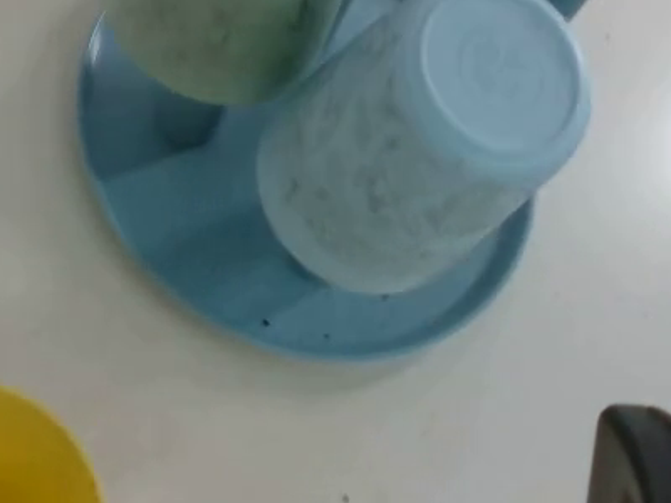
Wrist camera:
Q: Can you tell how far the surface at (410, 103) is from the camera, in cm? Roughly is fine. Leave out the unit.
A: 26
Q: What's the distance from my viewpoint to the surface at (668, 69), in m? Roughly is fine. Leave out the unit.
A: 0.52
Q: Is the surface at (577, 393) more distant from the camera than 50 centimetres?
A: No.
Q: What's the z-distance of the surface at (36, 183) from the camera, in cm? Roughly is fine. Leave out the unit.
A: 38
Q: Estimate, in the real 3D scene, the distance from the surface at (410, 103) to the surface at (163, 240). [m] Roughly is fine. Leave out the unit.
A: 0.15
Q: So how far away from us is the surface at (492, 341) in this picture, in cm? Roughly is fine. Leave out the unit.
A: 42
